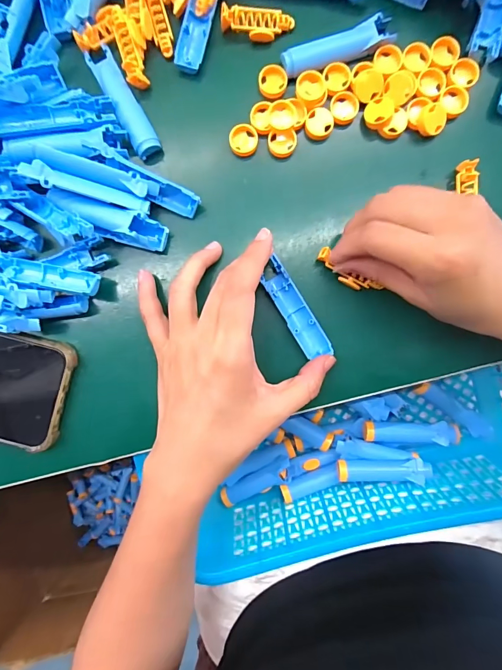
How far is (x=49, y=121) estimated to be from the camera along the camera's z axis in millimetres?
240

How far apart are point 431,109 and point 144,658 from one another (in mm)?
419

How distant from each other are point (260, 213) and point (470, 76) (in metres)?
0.168

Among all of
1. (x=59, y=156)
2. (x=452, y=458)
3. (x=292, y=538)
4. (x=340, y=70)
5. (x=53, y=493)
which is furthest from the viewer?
(x=53, y=493)

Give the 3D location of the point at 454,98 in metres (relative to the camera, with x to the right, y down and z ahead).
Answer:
(0.138, -0.161, 0.248)

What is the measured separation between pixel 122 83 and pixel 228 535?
0.371 meters

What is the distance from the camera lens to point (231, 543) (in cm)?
32.7

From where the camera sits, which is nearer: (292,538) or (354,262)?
(354,262)

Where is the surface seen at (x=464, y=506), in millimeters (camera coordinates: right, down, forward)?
(174, 140, 299)

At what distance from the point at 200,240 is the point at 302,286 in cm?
8.0

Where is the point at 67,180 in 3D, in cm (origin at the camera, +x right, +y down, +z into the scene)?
(-11.5, -9.7, 22.9)

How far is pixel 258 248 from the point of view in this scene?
214 millimetres

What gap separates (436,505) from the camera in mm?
305

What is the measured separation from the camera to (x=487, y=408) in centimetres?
36.3

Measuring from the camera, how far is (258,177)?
10.22 inches

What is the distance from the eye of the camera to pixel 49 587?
71.0 centimetres

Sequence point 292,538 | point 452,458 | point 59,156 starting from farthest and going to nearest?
point 452,458 > point 292,538 > point 59,156

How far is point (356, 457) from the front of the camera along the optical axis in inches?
13.49

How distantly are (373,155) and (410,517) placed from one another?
0.927ft

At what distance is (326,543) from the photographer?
0.300 meters

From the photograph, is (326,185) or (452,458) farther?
(452,458)

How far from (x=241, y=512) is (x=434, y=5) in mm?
439
